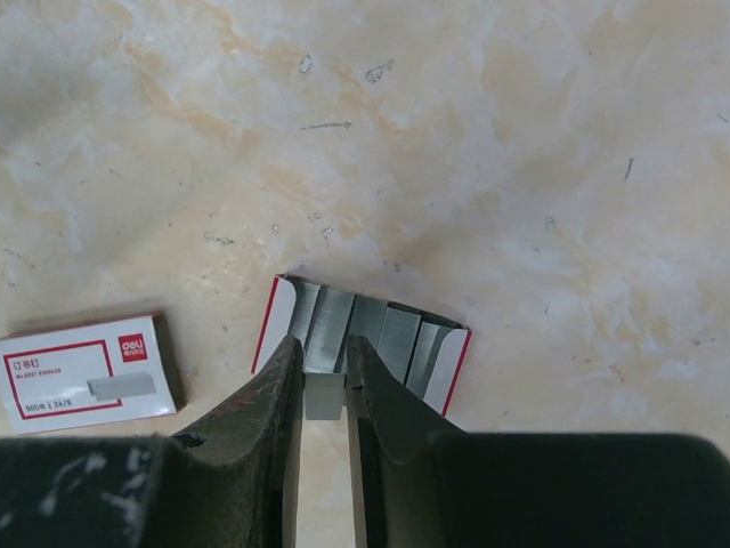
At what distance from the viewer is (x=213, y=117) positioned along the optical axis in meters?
0.174

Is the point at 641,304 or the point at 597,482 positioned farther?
the point at 641,304

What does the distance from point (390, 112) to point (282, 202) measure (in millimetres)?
50

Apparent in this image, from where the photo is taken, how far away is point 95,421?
0.184m

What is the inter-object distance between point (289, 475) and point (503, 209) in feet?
0.407

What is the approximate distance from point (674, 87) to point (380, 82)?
97mm

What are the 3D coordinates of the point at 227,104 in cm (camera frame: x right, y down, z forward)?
(-4.9, -6.0, 17.3)

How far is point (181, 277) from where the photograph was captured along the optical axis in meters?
0.184

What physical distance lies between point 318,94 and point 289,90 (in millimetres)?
11

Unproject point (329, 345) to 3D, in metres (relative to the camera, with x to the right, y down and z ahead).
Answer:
(-0.013, 0.026, 0.180)

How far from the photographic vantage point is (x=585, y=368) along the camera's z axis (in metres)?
0.183

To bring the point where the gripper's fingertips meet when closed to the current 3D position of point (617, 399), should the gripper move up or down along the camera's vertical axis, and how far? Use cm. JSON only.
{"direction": "down", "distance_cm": 2.5}

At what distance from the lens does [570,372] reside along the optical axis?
184 millimetres

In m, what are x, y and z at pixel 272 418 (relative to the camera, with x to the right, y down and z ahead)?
(-0.016, 0.025, 0.083)

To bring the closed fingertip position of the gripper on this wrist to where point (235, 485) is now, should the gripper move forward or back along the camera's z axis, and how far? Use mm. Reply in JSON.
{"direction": "back", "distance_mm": 104}

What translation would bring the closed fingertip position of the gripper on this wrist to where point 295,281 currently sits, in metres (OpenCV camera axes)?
(-0.014, -0.019, 0.029)

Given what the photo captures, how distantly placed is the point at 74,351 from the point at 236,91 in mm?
113

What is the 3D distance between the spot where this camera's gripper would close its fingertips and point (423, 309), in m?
0.047

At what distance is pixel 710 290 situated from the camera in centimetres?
17.7

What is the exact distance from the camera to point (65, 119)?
0.176 metres

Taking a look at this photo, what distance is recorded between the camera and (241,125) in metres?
0.174

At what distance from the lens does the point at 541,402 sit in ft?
0.611

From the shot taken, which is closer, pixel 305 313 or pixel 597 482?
pixel 597 482

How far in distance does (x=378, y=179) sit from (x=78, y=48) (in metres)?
0.118

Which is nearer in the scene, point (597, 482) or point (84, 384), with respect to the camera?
point (597, 482)
